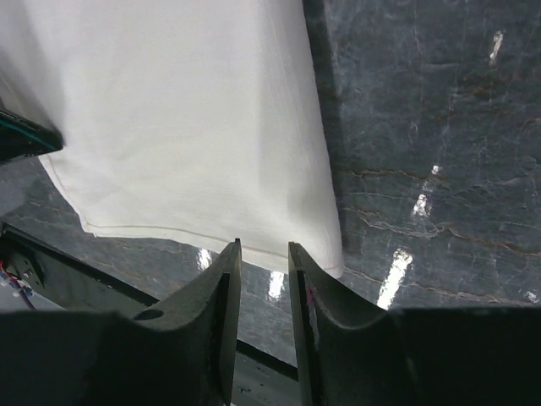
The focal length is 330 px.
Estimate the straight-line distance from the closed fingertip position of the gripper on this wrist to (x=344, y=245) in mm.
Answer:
64

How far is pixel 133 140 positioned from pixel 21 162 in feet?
0.55

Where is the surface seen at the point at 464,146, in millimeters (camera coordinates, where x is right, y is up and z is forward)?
(82, 24, 137)

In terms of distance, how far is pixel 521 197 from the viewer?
0.14m

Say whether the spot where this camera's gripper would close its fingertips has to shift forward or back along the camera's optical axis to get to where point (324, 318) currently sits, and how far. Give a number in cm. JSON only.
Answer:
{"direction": "back", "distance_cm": 7.9}

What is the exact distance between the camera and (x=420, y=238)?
0.17 meters

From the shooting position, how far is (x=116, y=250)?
0.32 meters

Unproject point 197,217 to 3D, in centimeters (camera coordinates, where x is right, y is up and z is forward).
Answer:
(-5.0, -1.0, 23.1)

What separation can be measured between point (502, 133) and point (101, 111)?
223 millimetres

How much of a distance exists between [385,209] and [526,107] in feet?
0.23

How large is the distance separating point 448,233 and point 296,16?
12.2 cm

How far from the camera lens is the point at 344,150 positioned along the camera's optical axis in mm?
161

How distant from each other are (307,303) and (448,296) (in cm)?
13.0

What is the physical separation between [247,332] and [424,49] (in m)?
0.26

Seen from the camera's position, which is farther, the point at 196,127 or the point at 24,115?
the point at 24,115

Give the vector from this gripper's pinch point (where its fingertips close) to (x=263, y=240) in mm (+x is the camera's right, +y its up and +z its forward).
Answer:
(-2, -2, 55)

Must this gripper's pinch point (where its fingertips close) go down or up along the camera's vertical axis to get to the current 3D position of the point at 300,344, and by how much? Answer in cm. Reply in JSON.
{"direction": "down", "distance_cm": 2.0}

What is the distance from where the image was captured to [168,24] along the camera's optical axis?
0.537 feet

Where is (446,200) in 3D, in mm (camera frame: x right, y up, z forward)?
(82, 2, 152)

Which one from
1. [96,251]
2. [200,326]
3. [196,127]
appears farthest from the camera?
[96,251]

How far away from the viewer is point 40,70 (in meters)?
0.22

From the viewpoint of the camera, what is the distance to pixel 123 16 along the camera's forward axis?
0.17 meters

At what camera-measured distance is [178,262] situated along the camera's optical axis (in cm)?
28.1

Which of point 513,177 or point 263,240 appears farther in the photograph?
point 263,240

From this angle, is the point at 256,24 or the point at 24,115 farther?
the point at 24,115

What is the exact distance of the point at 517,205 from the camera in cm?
14.0

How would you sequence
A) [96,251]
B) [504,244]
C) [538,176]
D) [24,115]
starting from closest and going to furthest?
1. [538,176]
2. [504,244]
3. [24,115]
4. [96,251]
